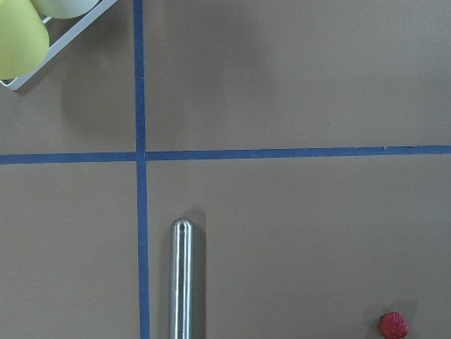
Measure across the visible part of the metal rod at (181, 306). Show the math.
Actual size ~ 2.1 cm
Edge pixels: (170, 306), (191, 306)
Apparent size = 191 - 170 = 21 px
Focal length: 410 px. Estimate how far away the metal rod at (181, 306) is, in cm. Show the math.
Distance from the camera = focal length * actual size / apparent size = 410 * 2.1 / 21 = 41.0 cm
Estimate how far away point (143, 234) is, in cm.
42.7
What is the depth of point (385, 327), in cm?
42.5
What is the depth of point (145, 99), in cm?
43.3
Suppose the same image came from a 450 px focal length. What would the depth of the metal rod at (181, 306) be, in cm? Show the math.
Distance from the camera = focal length * actual size / apparent size = 450 * 2.1 / 21 = 45.0 cm
